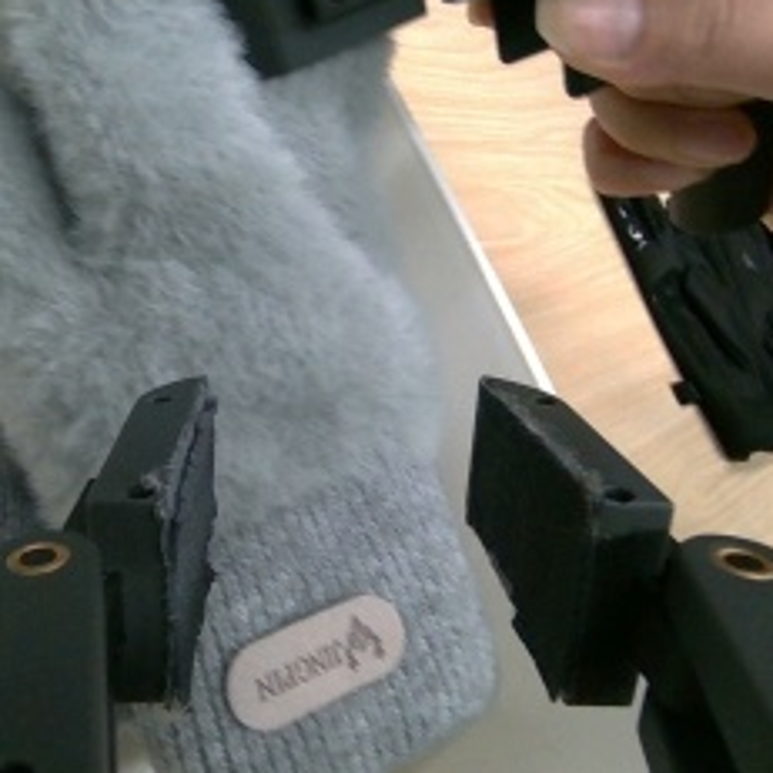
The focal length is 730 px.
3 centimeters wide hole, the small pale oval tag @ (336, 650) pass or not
yes
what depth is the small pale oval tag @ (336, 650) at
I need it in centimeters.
about 14.7 centimeters
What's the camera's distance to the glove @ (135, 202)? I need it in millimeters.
about 151 millimeters
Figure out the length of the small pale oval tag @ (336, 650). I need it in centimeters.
about 3.9 centimeters
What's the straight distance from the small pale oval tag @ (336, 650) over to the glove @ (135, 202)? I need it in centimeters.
about 10.1 centimeters
